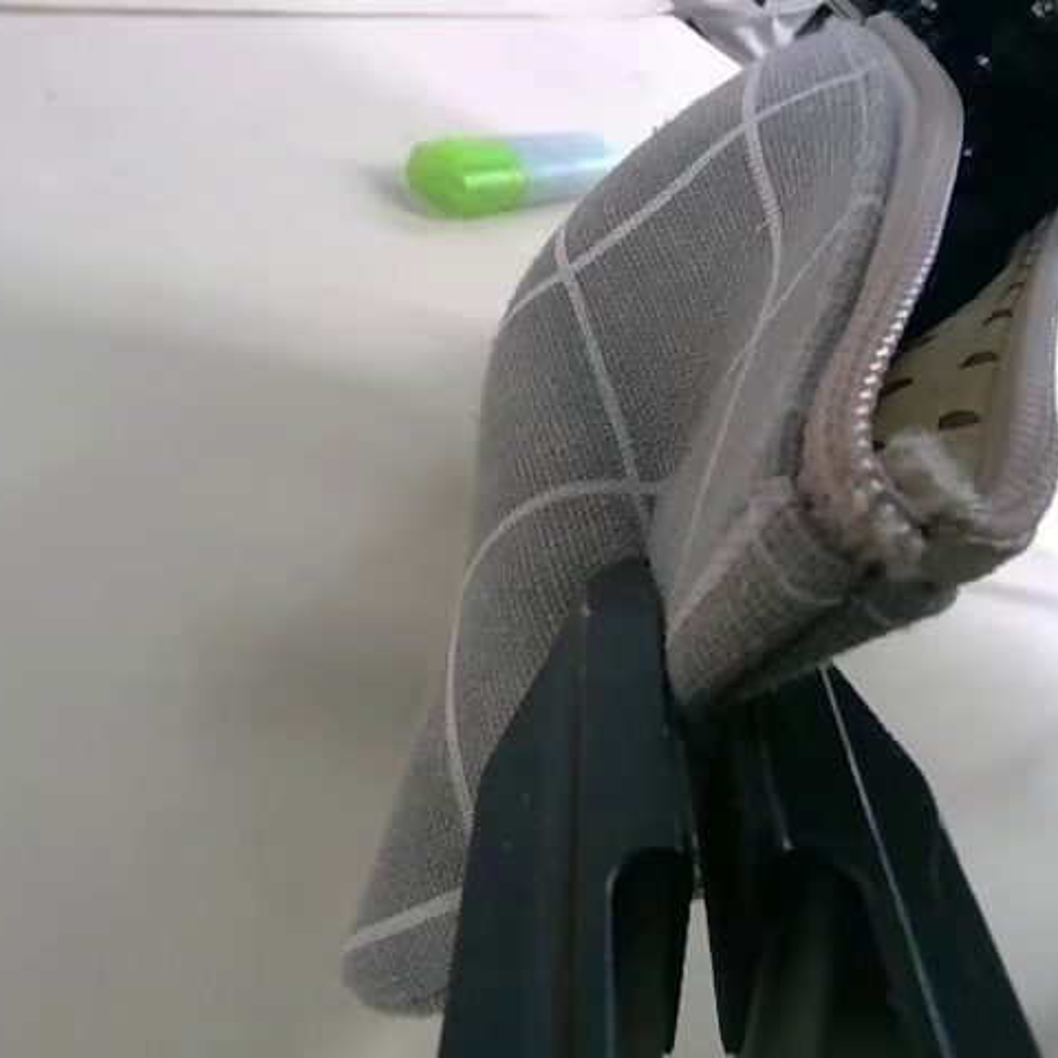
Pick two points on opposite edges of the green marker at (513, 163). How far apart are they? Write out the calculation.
True size ≈ 2.8 cm
Edges: (512, 134), (515, 209)
Size in pixels = √((515 − 512)² + (209 − 134)²) = 75 px
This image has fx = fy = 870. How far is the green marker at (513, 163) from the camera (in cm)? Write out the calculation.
Depth = focal length × true size / size in pixels = 870 × 2.8 / 75 = 32.5 cm
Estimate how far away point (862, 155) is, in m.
0.09
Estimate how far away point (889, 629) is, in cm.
6.3
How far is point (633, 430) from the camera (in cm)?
11.1
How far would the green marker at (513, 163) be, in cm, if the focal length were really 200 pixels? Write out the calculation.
Depth = focal length × true size / size in pixels = 200 × 2.8 / 75 = 7.5 cm
